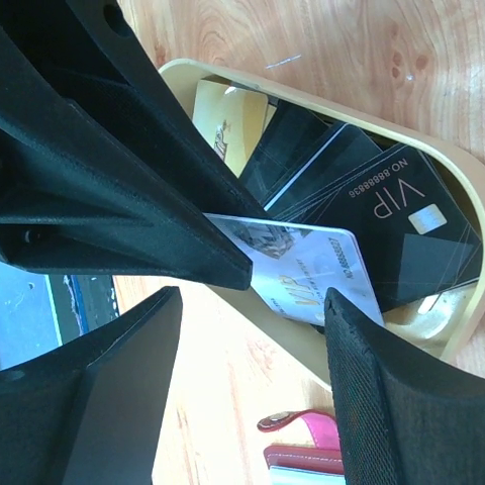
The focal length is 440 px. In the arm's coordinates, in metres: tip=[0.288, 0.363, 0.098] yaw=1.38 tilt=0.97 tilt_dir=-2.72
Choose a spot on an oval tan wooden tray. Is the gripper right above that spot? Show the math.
Oval tan wooden tray: pixel (438, 328)
Where the gripper would land: (283, 286)
Gap right in the picture ≈ 0.046 m
Gap up in the picture ≈ -0.016 m
Picture right, in the arm's axes = (cos(yaw), sin(yaw)) = (cos(1.38), sin(1.38)) = (0.190, 0.982)
Picture up, in the arm's axes = (-sin(yaw), cos(yaw)) = (-0.982, 0.190)
Move = gap right × picture right + gap up × picture up = 0.046 × (0.190, 0.982) + (-0.016) × (-0.982, 0.190) = (0.024, 0.042) m
Target = tip + move = (0.288, 0.363) + (0.024, 0.042) = (0.312, 0.405) m
Distance to move = √(0.024² + 0.042²) = 0.048 m
Lined up (within 0.02 m)? 0.048 ≥ 0.02, so no
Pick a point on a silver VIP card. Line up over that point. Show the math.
Silver VIP card: pixel (306, 258)
Where the gripper would land: (283, 286)
Gap right in the picture ≈ 0.020 m
Gap up in the picture ≈ 0.015 m
Picture right, in the arm's axes = (cos(yaw), sin(yaw)) = (cos(1.38), sin(1.38)) = (0.190, 0.982)
Picture up, in the arm's axes = (-sin(yaw), cos(yaw)) = (-0.982, 0.190)
Move = gap right × picture right + gap up × picture up = 0.020 × (0.190, 0.982) + 0.015 × (-0.982, 0.190) = (-0.011, 0.022) m
Target = tip + move = (0.288, 0.363) + (-0.011, 0.022) = (0.277, 0.385) m
Distance to move = √((-0.011)² + 0.022²) = 0.025 m
Lined up before the move (within 0.02 m)? 0.025 ≥ 0.02, so no
